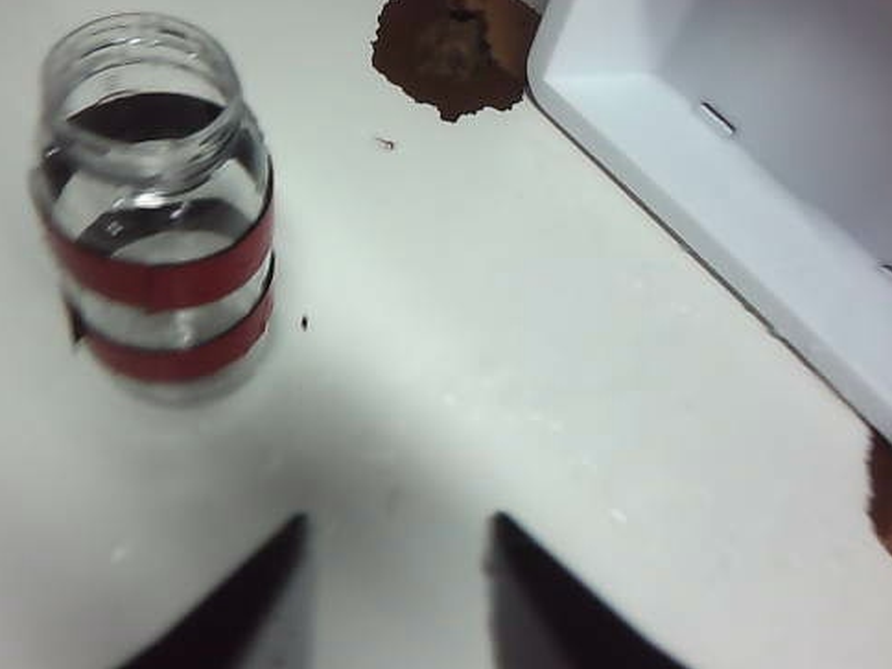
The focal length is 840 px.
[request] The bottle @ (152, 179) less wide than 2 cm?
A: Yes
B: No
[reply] B
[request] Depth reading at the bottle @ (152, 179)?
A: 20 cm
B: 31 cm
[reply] A
